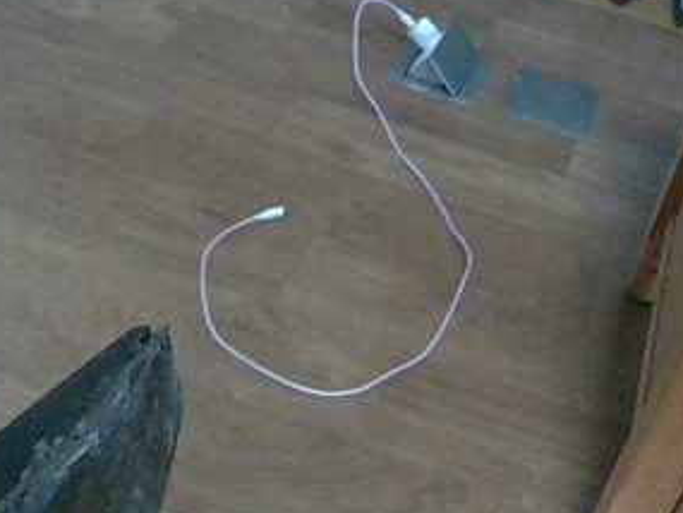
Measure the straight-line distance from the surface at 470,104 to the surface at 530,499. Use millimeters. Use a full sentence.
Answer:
The surface at 470,104 and the surface at 530,499 sit about 593 millimeters from each other.
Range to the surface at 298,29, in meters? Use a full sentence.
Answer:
The surface at 298,29 has a depth from the camera of 1.33 meters.
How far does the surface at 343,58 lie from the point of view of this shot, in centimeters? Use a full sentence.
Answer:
Relative to the camera, the surface at 343,58 sits at a depth of 129 centimeters.
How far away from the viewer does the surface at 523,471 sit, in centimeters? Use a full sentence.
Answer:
The camera is separated from the surface at 523,471 by 83 centimeters.
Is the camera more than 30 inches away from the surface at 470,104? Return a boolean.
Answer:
True
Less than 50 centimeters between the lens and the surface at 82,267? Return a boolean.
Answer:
False
